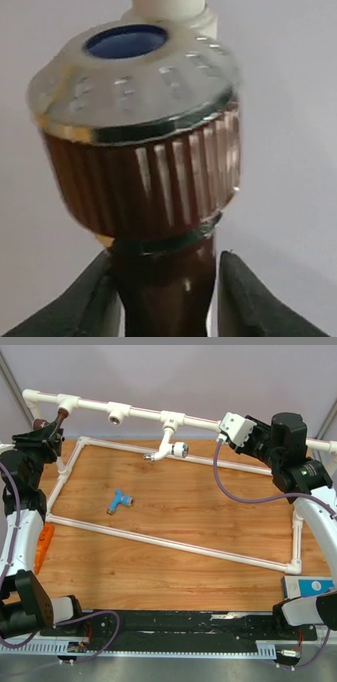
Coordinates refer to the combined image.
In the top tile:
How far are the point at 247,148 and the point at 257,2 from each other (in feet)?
0.62

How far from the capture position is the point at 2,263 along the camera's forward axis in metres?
0.76

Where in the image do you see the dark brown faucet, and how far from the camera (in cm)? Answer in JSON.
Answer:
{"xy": [159, 201], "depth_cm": 9.6}

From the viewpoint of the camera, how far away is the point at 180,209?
0.322ft

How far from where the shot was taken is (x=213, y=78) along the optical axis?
97 mm

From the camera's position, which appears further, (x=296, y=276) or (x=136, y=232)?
(x=296, y=276)

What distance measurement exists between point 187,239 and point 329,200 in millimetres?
649

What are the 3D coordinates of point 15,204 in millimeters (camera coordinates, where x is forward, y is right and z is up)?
(668, -186, -44)

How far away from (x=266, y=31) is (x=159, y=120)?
17.68 inches

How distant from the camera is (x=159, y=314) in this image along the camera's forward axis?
0.11 metres

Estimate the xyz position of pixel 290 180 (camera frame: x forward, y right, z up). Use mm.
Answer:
(680, 151, -15)

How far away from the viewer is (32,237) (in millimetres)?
719

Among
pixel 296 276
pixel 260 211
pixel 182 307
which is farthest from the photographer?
pixel 296 276

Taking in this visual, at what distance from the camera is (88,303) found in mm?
101

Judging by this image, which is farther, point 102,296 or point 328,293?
point 328,293

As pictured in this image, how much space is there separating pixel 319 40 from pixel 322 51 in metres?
0.01

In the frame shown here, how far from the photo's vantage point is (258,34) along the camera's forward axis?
1.690ft

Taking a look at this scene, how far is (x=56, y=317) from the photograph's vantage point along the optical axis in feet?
0.31
